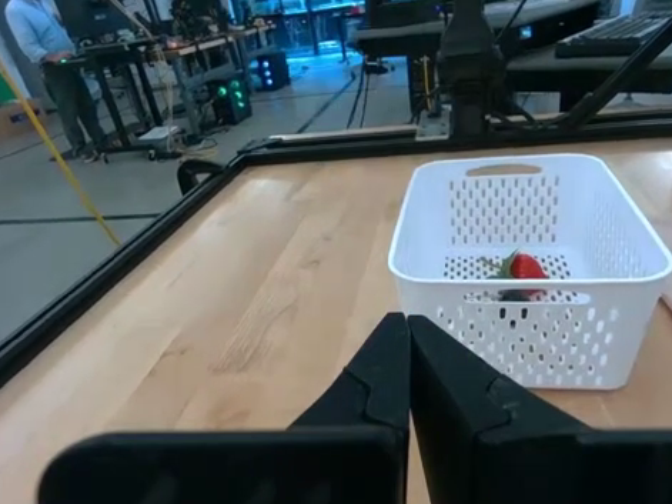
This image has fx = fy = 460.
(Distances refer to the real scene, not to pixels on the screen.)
What is the direct line distance between the spot at (628, 257) and the spot at (223, 274)? Tell me briefly.
Close to 34.0 centimeters.
What is the direct line distance between the spot at (179, 73) and the spot at (501, 149)? Tell me briefly.
Close to 352.1 centimeters.
What is the direct line distance between the spot at (661, 337) and the spot at (655, 296)? Tell me briefly.
Close to 9.7 centimeters.
